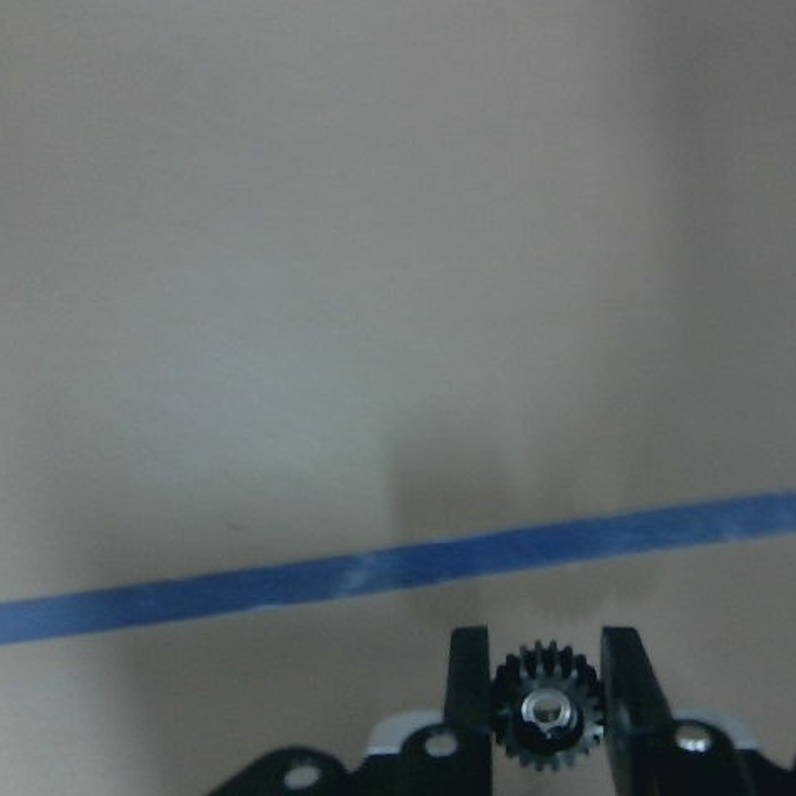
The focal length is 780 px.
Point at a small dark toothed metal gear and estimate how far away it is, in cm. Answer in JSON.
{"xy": [548, 721], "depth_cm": 13.6}
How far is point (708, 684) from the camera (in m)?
0.183
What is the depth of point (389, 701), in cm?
18.2
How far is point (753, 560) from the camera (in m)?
0.178
